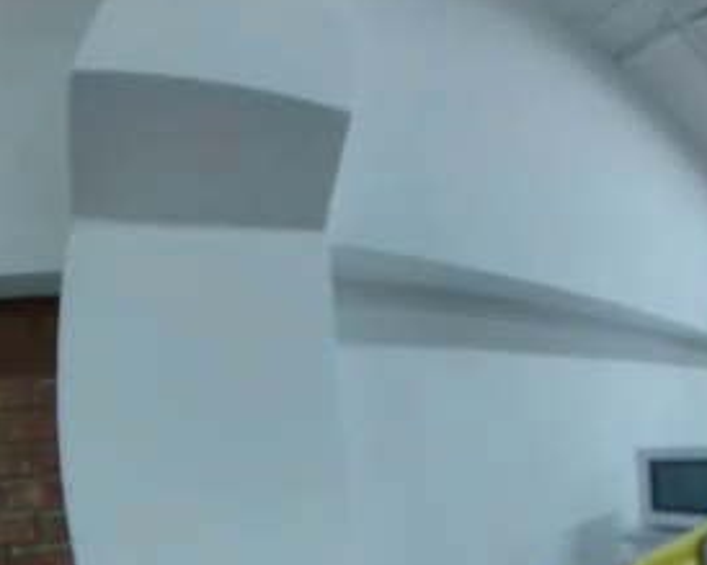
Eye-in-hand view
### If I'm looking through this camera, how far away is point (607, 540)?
88.6 centimetres

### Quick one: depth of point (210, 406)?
52.8 centimetres

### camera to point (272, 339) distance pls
59.6 centimetres

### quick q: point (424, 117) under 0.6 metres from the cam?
No

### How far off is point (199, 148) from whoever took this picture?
58.8 centimetres

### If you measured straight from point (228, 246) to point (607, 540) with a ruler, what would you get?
135.1 centimetres

